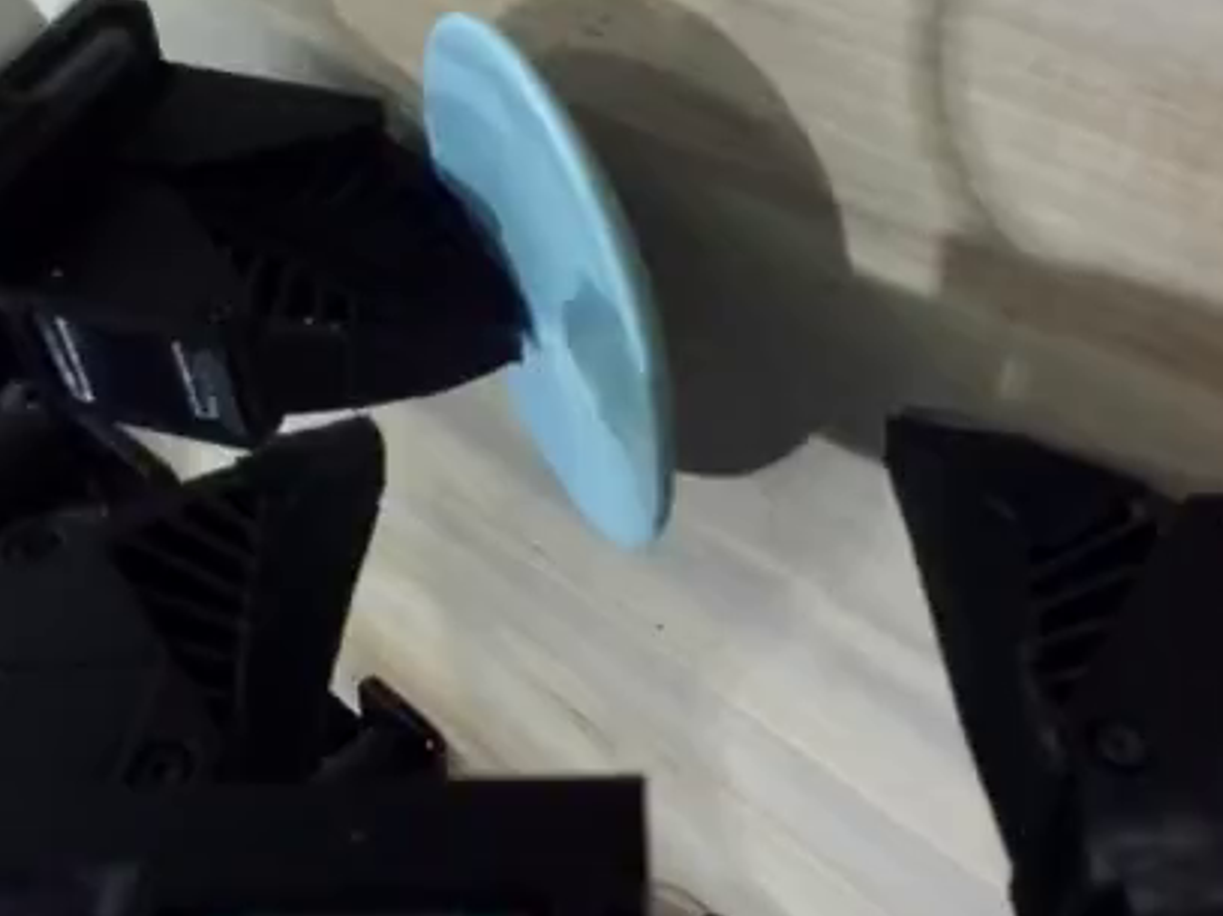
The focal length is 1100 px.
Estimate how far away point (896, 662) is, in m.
0.24
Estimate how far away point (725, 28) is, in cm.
20.4
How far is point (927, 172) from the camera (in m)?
0.19
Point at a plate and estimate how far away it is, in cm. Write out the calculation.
Pixel: (560, 295)
Edge pixels: (473, 19), (645, 541)
Apparent size = sqrt((645 - 473)^2 + (541 - 19)^2) = 550 px
Real size: about 10.3 cm
Distance from the camera = focal length * real size / apparent size = 1100 * 10.3 / 550 = 20.6 cm
